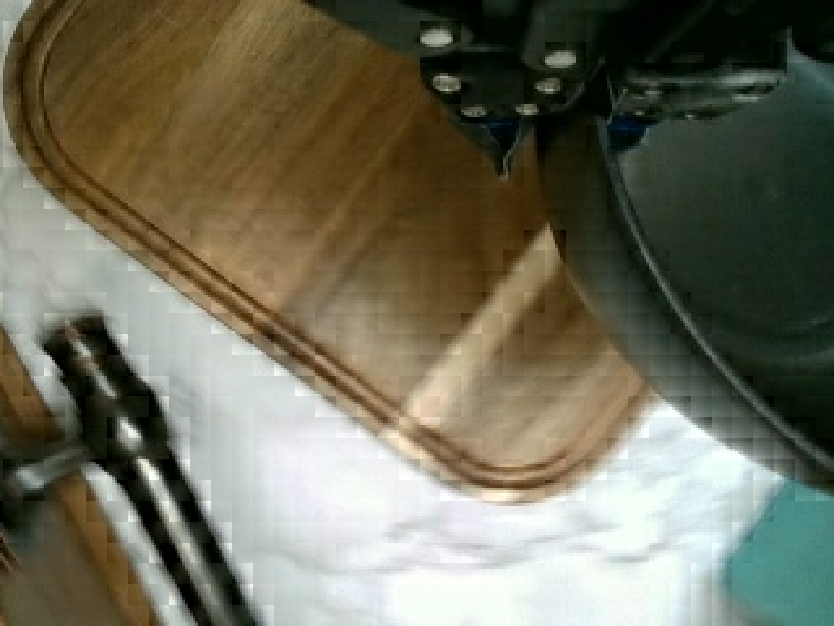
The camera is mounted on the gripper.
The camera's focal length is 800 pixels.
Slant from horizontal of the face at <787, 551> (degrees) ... 89
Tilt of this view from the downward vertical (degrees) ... 11
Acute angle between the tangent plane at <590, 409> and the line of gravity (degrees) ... 89
